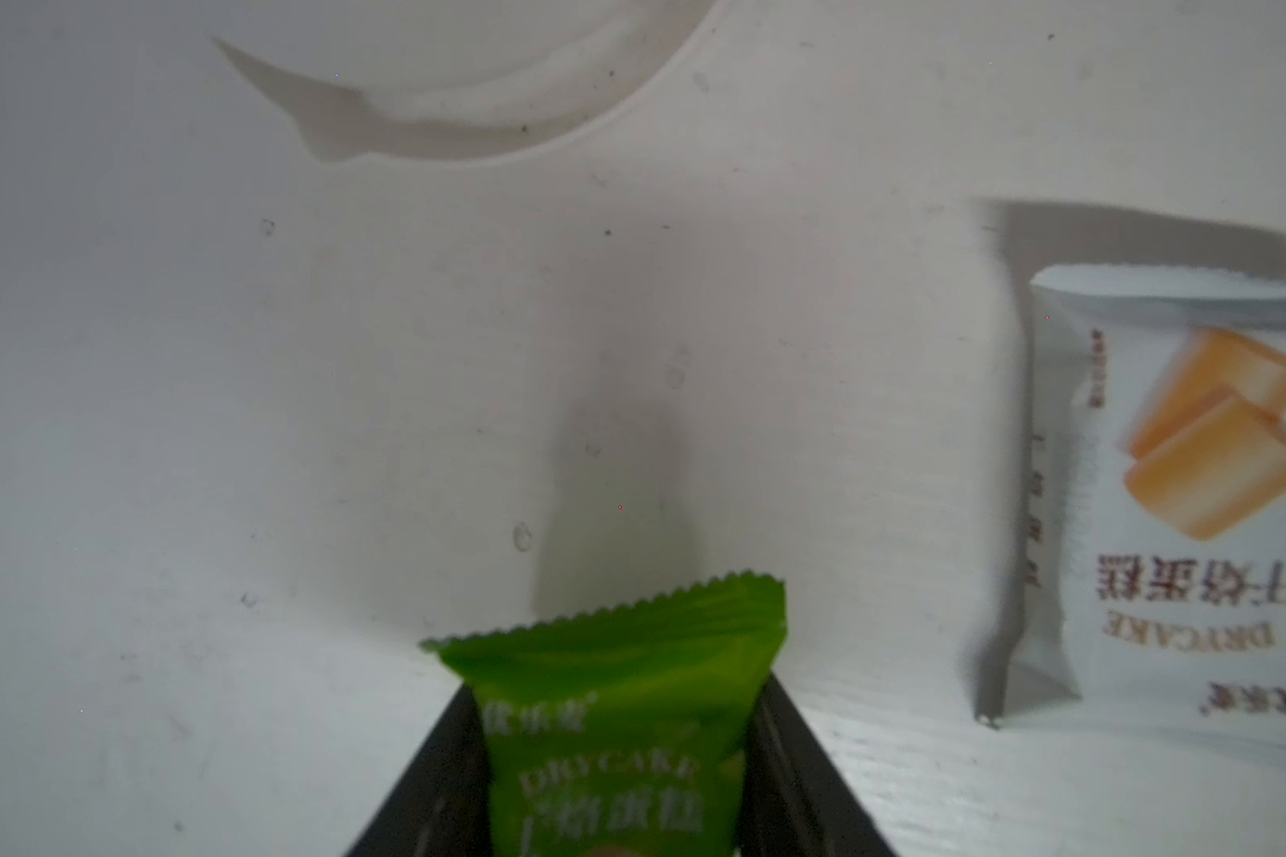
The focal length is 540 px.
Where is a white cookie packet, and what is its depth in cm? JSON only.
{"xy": [1188, 490], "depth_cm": 8.9}
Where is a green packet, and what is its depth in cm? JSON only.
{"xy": [610, 775], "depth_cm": 7.2}
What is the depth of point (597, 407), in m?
0.110
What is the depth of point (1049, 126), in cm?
10.0
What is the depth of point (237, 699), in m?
0.119
